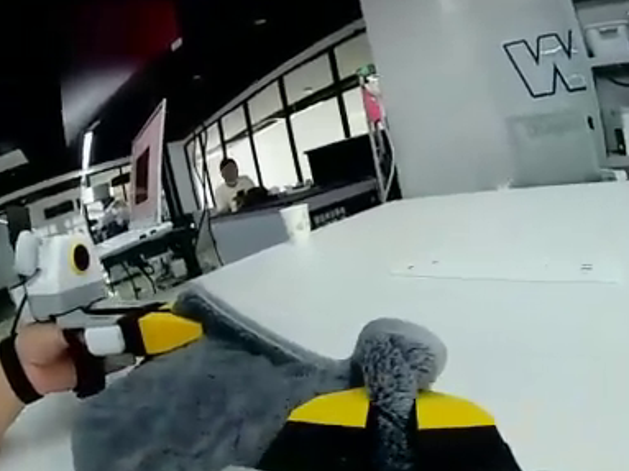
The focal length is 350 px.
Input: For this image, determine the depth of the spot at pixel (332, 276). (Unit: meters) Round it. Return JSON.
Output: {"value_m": 0.51}
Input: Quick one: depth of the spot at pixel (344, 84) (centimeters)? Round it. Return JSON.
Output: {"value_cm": 381}
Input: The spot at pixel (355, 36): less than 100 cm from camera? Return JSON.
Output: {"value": false}
